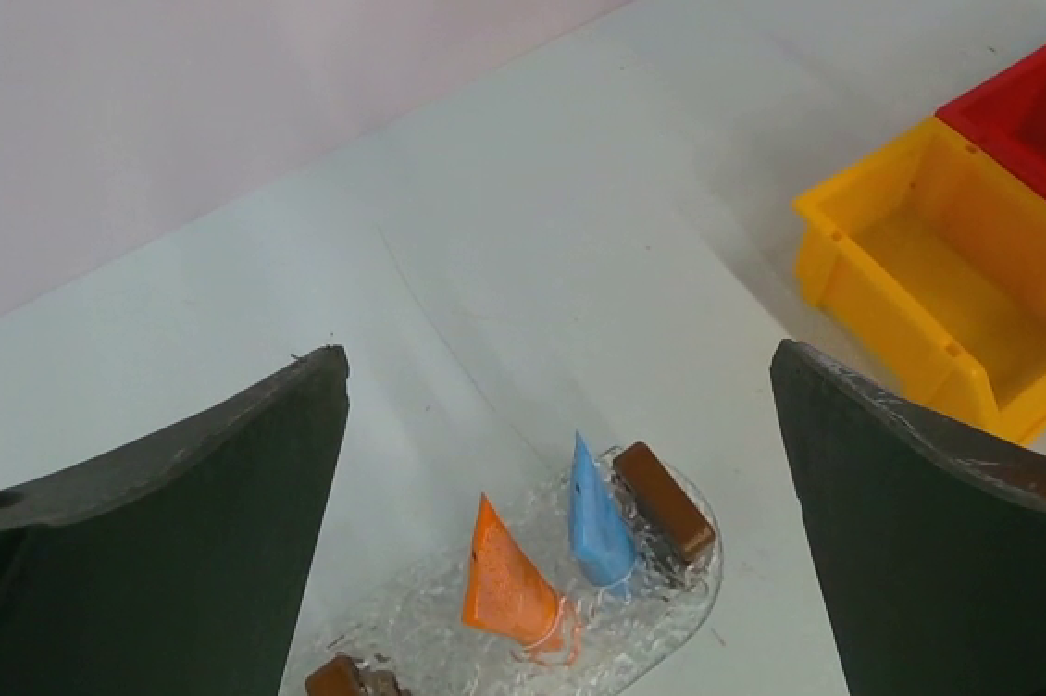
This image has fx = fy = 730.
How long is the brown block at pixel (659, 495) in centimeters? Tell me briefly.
Somewhere around 5.9 cm.
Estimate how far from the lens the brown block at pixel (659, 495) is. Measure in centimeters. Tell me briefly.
34.4 cm or so.
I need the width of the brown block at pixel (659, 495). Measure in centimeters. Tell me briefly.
2.2 cm wide.
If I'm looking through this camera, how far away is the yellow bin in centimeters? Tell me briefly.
Maybe 46.3 cm.
